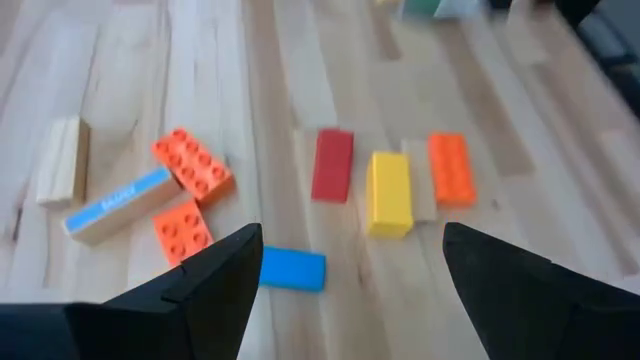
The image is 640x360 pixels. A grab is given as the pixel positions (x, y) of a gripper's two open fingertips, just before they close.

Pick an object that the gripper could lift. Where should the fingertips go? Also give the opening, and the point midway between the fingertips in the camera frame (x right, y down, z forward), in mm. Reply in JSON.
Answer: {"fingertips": [[311, 129], [323, 220]], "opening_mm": 87, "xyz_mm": [-5, -9, 274]}

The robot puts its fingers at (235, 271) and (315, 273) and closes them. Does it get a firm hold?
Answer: No

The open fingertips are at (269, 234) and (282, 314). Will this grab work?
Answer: Yes

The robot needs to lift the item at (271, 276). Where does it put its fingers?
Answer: [[291, 306], [300, 241]]

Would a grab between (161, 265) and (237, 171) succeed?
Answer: Yes

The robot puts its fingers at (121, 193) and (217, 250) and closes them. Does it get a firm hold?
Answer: Yes

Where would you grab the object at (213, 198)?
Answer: [[143, 167], [229, 204]]

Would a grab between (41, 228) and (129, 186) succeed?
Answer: No

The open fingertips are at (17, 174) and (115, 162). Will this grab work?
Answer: Yes

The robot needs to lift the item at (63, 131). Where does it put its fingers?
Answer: [[34, 168], [101, 159]]

